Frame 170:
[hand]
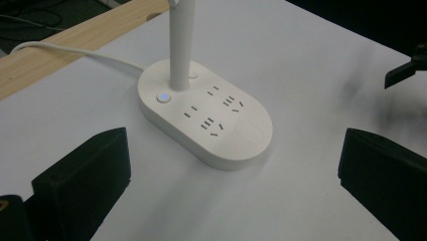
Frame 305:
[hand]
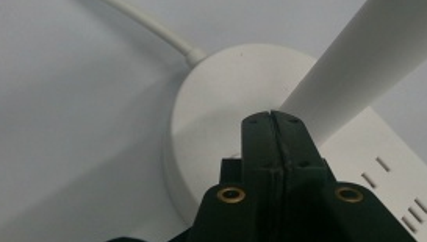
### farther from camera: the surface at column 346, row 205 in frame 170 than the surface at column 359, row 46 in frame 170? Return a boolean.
false

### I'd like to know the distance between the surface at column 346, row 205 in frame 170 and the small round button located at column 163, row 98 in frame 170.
24.5 centimetres

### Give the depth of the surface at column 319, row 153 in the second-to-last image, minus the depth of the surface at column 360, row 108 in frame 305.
19.0 centimetres

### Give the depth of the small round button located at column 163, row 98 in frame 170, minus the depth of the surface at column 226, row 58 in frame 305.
10.1 centimetres

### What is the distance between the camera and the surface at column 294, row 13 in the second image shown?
22.6 centimetres

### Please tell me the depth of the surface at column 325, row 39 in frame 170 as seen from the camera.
43.2 centimetres

